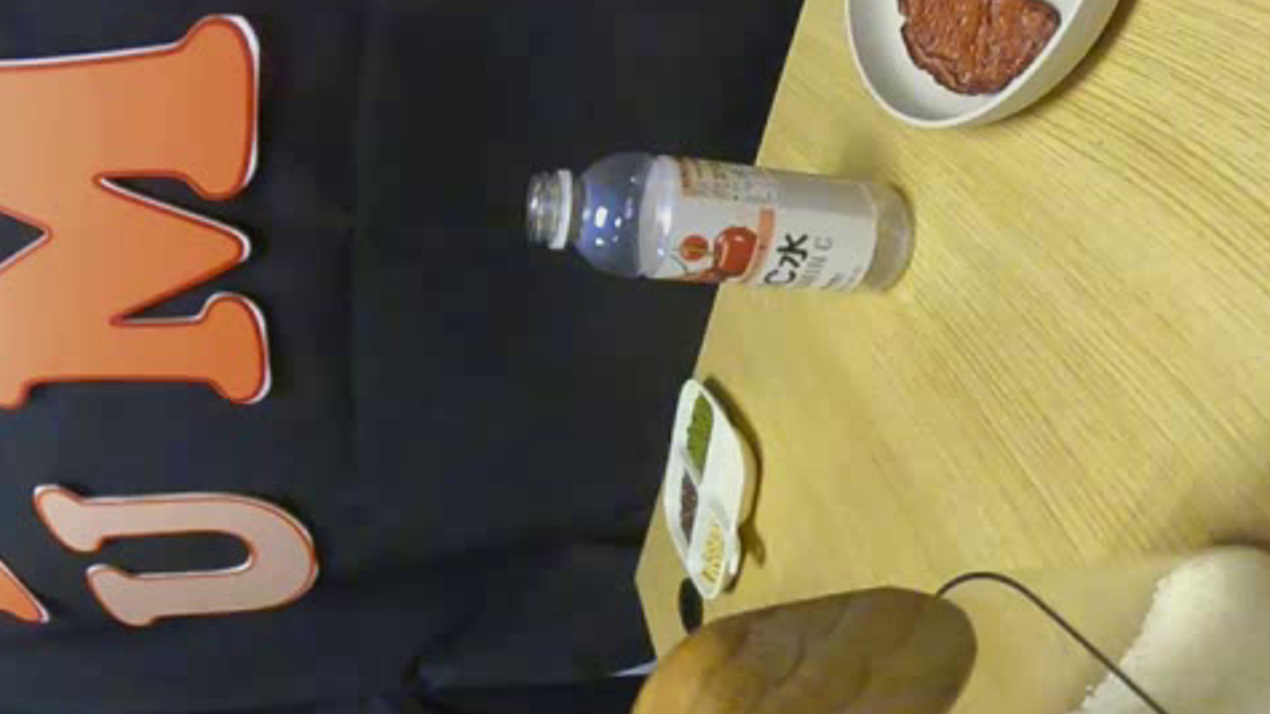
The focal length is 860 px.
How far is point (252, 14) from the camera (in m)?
0.508
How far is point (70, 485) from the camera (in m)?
0.750
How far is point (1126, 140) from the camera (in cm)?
29.4
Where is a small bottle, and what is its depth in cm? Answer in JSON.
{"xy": [669, 220], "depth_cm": 39.7}
